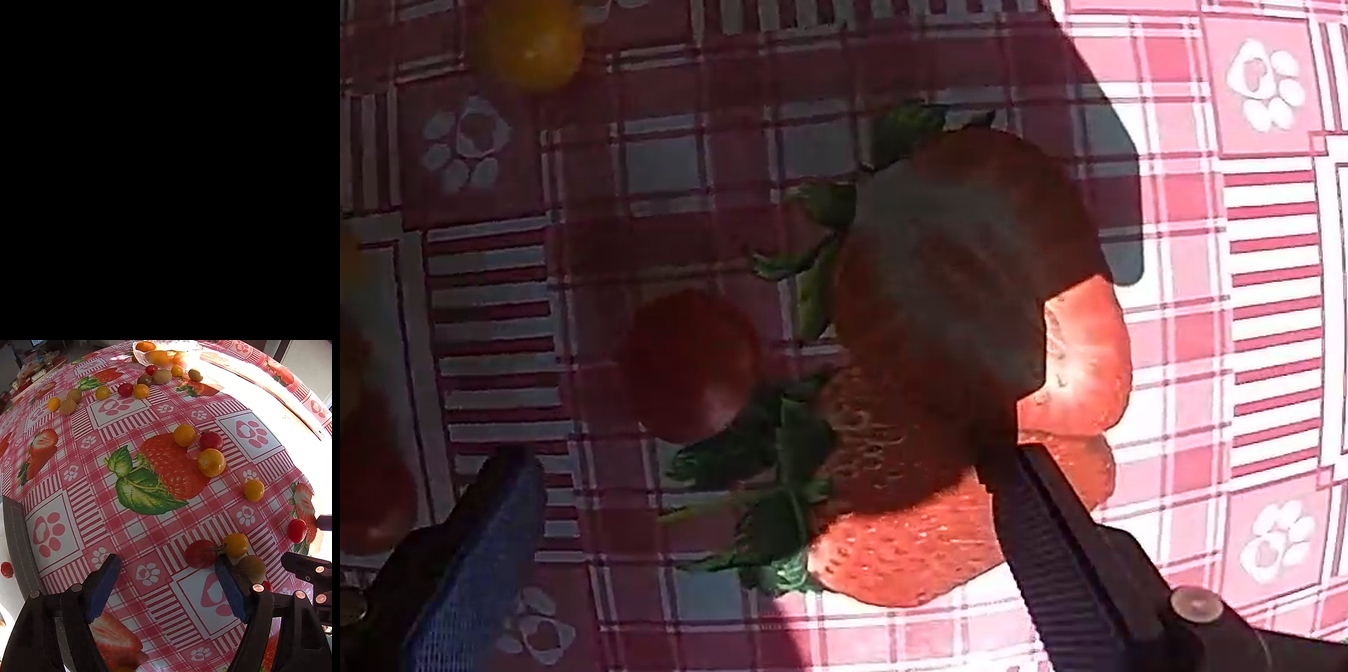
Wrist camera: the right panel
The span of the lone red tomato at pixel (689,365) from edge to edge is 2.3 cm.
